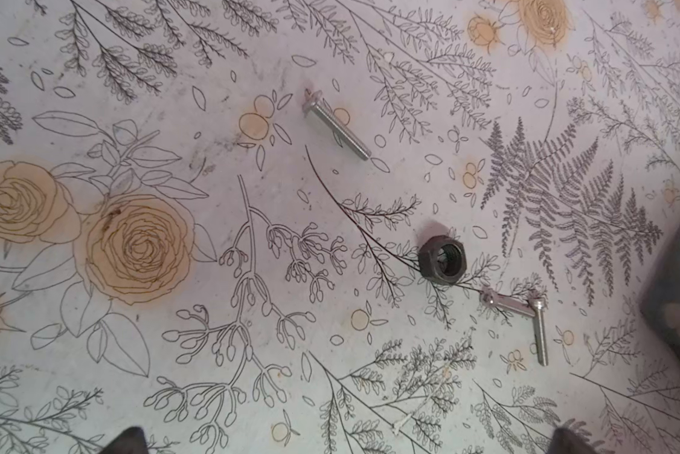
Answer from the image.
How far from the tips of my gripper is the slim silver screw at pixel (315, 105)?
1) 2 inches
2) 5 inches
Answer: 2)
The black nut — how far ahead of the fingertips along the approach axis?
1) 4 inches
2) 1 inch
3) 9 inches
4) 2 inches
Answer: 1)
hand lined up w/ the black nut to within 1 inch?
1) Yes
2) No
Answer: 2)
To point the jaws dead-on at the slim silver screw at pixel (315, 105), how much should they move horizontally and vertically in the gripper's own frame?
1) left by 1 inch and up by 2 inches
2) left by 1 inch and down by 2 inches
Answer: 1)
